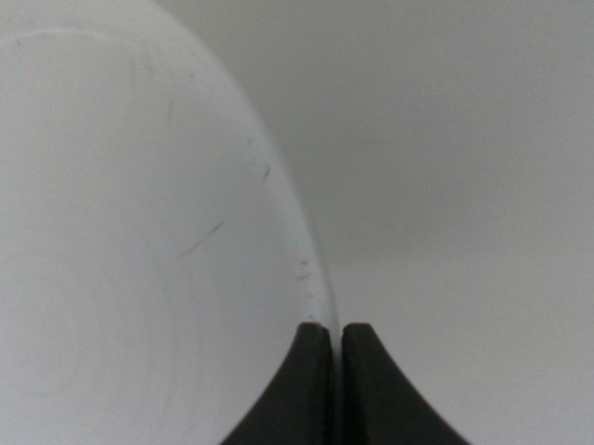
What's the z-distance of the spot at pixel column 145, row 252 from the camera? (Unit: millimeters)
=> 137
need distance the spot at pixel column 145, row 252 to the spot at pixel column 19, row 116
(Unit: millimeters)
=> 48
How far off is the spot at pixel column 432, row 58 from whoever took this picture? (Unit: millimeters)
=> 238
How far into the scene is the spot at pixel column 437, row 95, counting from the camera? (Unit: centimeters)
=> 23.7
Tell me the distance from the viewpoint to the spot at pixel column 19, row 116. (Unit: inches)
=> 5.6
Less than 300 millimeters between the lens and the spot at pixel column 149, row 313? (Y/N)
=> Y
